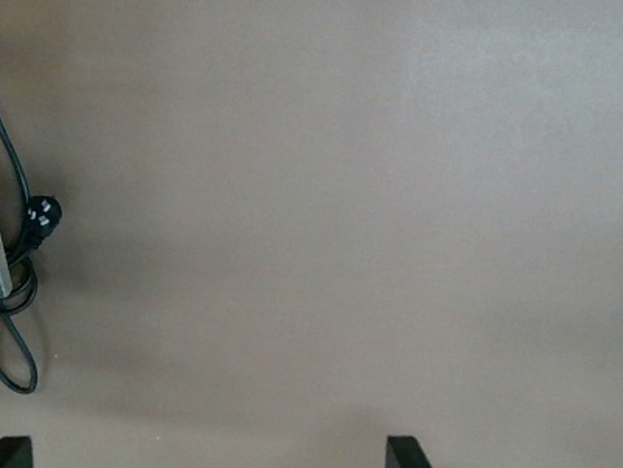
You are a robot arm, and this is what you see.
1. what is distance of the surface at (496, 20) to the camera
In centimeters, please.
Looking through the camera, the surface at (496, 20) is about 57.9 cm away.
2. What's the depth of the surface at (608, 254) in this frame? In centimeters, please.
From where the picture was taken, the surface at (608, 254) is about 63.3 cm away.
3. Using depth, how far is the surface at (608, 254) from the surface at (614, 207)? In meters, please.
The real-world distance between the surface at (608, 254) and the surface at (614, 207) is approximately 0.048 m.
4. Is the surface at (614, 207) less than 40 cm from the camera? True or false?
False
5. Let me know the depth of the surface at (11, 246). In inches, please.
The camera is separated from the surface at (11, 246) by 24.0 in.
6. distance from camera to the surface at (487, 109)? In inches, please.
The distance between the lens and the surface at (487, 109) is 23.5 in.
